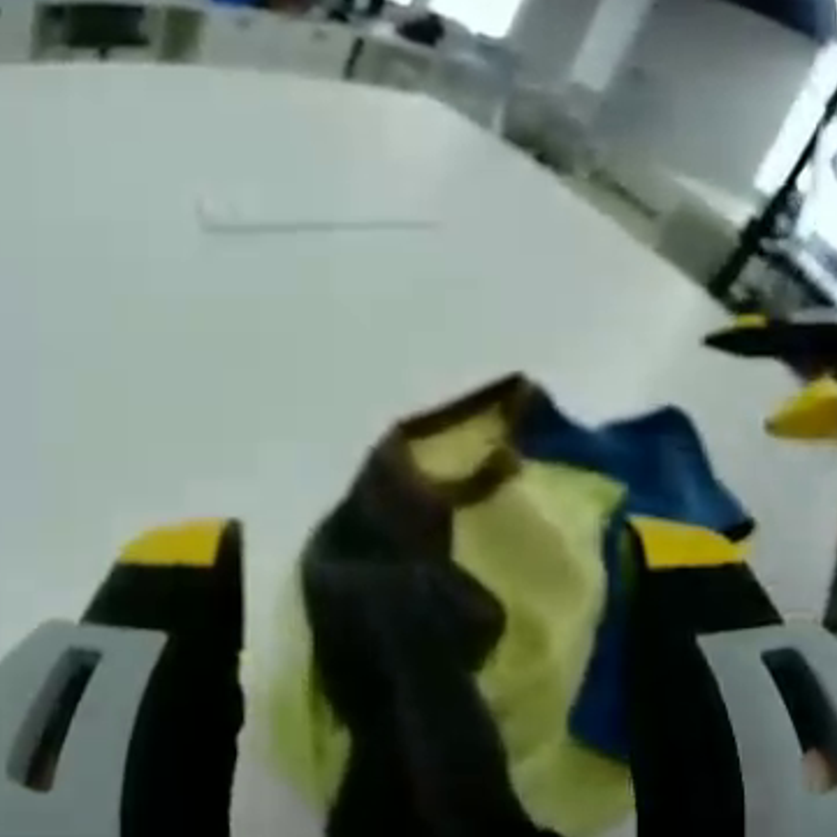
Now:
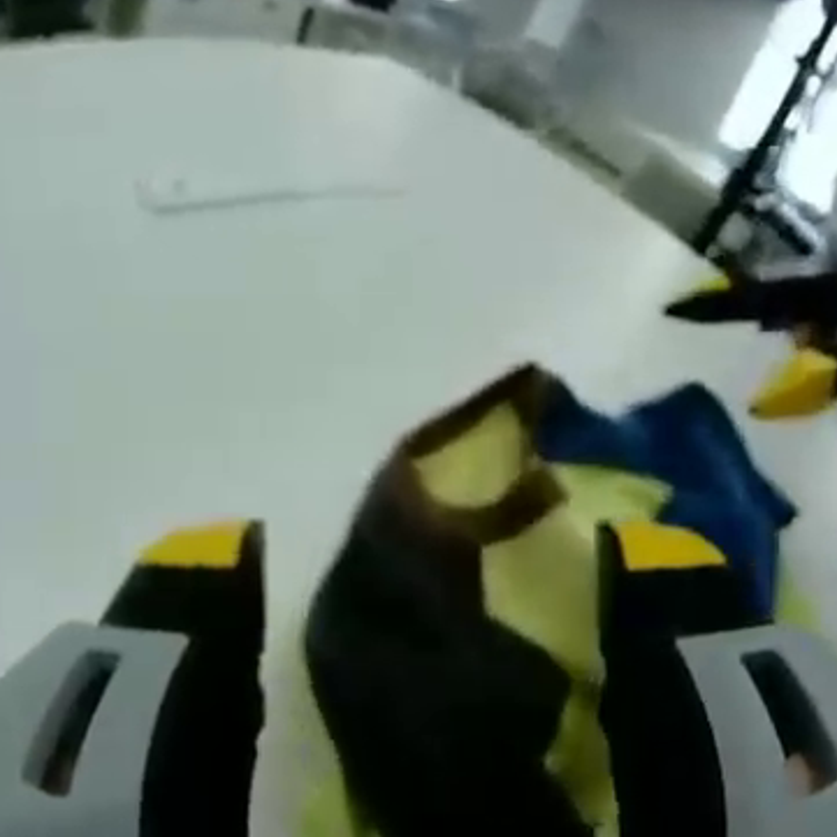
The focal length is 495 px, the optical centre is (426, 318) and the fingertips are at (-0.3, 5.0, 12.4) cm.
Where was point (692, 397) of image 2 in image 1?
[667, 418]
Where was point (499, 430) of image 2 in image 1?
[484, 427]
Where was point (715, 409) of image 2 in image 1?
[687, 429]
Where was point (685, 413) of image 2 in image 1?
[658, 431]
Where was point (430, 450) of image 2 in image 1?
[423, 435]
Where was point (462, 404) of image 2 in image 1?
[455, 402]
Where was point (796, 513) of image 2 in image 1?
[753, 525]
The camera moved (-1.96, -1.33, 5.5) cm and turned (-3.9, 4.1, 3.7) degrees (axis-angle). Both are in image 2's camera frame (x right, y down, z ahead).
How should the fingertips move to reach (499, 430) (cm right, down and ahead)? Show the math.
In image 1: (484, 427)
Lens distortion: small
Corrected for the turn = (484, 427) rotated by (3.9, -4.1, -3.7) degrees = (454, 389)
Shift in x = 454 − 499 = -45 px
Pixels from centre = 454 − 426 = 28 px
Depth = (focal length × move right − pixels from centre × move ahead) ÷ shift = (495 × (-1.96) − 28 × 5.5) ÷ (-45) = (-970.2 − 154) ÷ (-45) = -1124.2 ÷ (-45) = 25.0 cm
Right of the camera = (x − centre x) × depth ÷ focal length = (499 − 426) × 25.0 ÷ 495 = 3.7 cm
Down from the camera = (y − centre y) × depth ÷ focal length = (430 − 318) × 25.0 ÷ 495 = 5.7 cm
Offset = (right, down, depth) − fingertips = (3.7, 5.7, 25.0) − (-0.3, 5.0, 12.4) = (4.0, 0.7, 12.6) cm
Between the fingers? no
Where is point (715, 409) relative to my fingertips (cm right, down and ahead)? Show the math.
In image 1: (687, 429)
Lens distortion: too large to triangulate
Depth ≈ 28.9 cm
Right of the camera ≈ 19.5 cm
Down from the camera ≈ 6.1 cm
Offset = (right, down, depth) − fingertips = (19.5, 6.1, 28.9) − (-0.3, 5.0, 12.4) = (19.8, 1.1, 16.5) cm
Between the fingers? no
